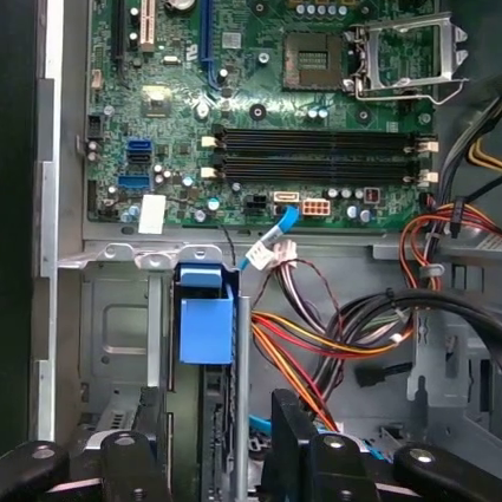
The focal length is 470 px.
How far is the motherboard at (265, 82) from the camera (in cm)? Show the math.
Physical size ≈ 22.1 cm
Edge pixels: (89, 79), (410, 85)
Apparent size = sqrt((410 - 89)^2 + (85 - 79)^2) = 321 px
Distance from the camera = focal length * physical size / apparent size = 470 * 22.1 / 321 = 32.4 cm
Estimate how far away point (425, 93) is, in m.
0.32
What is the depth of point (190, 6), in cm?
32.7
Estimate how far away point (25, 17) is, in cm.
17.3
